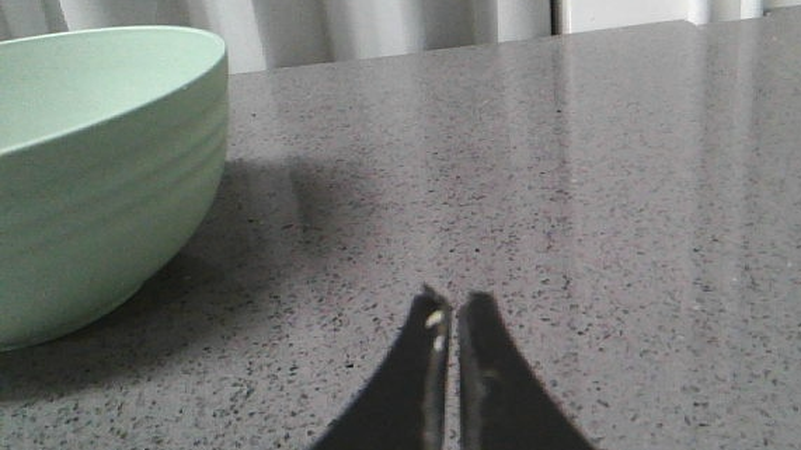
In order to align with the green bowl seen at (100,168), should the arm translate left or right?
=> left
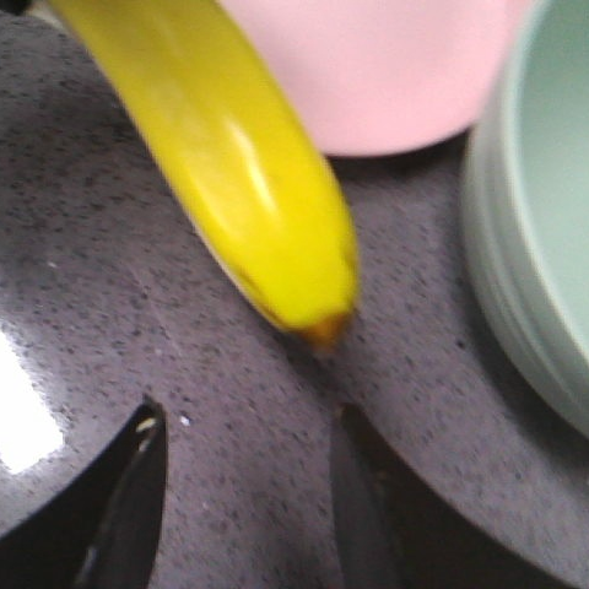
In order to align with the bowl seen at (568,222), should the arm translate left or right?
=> right
